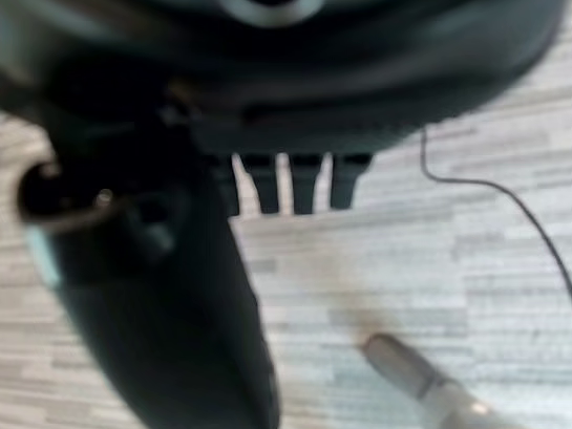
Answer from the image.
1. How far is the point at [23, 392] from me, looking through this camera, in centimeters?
Roughly 92.8 centimeters from the viewpoint.
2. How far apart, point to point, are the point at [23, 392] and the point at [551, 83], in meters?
They're about 1.487 meters apart.
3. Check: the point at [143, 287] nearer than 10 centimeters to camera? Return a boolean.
True
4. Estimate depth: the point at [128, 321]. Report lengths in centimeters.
Somewhere near 7.5 centimeters.
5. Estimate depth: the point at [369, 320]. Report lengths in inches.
Somewhere near 23.7 inches.
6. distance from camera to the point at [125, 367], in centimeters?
The point at [125, 367] sits about 8.1 centimeters away.
